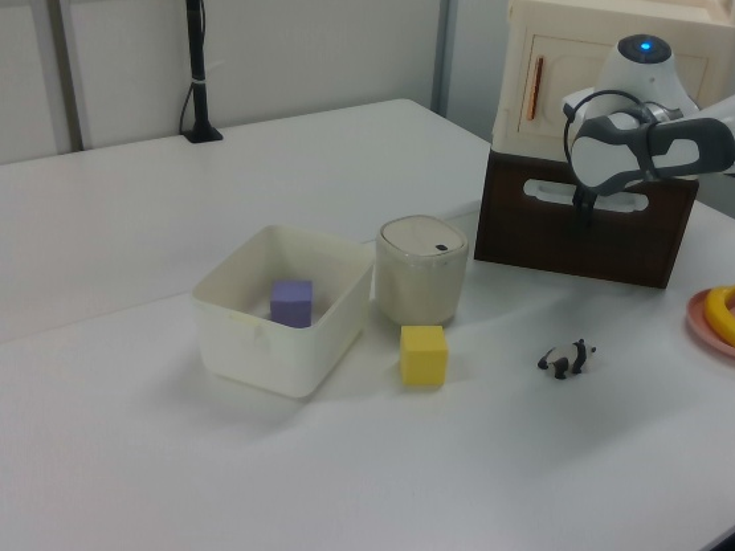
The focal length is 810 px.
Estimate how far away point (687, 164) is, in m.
0.90
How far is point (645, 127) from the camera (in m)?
0.94
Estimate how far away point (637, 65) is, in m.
1.02
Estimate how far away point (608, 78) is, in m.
1.06
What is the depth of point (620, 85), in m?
1.05
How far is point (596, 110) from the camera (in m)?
1.12
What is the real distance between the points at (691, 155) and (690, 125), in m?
0.03
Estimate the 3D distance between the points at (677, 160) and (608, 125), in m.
0.13
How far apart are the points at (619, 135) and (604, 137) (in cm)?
2.3
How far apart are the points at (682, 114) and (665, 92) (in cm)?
3.6
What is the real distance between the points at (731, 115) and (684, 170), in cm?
8.1
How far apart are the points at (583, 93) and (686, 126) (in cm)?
34.0
